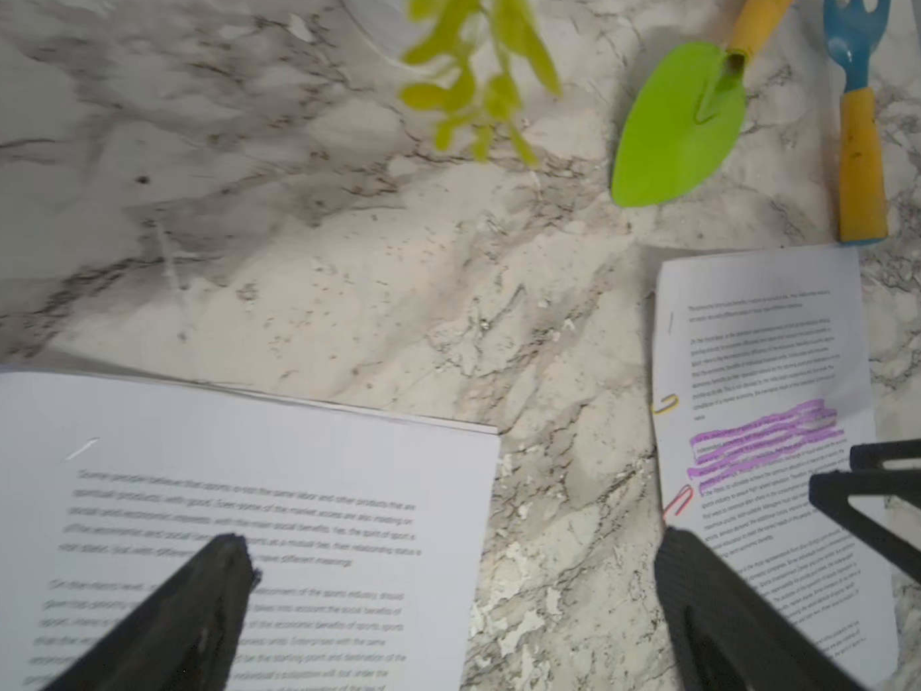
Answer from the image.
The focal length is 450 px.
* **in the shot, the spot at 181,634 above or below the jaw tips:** below
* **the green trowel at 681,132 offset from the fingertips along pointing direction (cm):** 20.7
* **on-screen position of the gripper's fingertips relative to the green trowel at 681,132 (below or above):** below
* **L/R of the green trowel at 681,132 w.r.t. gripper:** right
